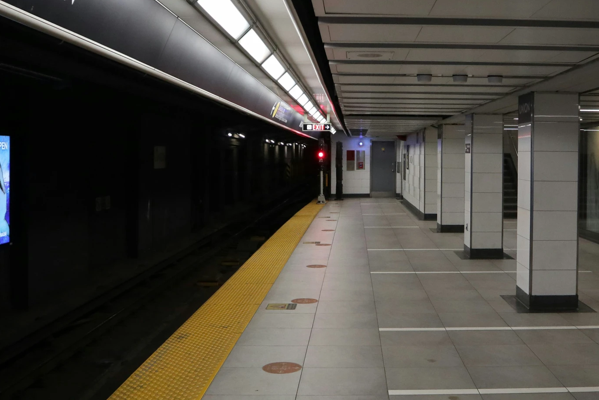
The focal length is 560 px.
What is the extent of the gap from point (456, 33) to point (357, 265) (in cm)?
693

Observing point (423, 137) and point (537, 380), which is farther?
point (423, 137)

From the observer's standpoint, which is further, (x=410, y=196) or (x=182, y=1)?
(x=410, y=196)

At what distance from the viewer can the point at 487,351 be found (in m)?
5.95

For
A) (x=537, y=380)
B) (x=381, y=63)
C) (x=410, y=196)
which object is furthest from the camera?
(x=410, y=196)

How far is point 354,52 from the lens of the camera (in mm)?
5486

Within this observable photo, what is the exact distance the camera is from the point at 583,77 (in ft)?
20.0

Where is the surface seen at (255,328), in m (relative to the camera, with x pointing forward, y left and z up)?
(6.95, 0.50, -1.53)

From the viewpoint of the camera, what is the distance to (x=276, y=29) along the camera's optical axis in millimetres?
7225

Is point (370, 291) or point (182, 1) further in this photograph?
point (370, 291)

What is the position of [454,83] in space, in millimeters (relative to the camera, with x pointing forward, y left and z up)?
(7198, -2072, 1559)

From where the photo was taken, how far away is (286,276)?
9.96 metres

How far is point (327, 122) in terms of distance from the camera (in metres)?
21.5

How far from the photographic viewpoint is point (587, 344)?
20.0 ft

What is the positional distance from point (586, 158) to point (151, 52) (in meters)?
12.5

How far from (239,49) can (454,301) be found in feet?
15.6

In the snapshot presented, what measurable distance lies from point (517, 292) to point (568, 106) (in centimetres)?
282

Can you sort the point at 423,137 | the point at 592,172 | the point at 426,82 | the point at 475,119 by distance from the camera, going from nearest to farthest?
the point at 426,82 < the point at 475,119 < the point at 592,172 < the point at 423,137

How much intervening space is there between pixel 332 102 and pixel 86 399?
748 centimetres

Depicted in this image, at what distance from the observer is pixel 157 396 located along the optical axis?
5018mm

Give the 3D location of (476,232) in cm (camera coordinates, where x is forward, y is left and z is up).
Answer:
(1129, -369, -68)

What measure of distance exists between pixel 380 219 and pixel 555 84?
12.0 meters

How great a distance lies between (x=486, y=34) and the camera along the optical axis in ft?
14.5
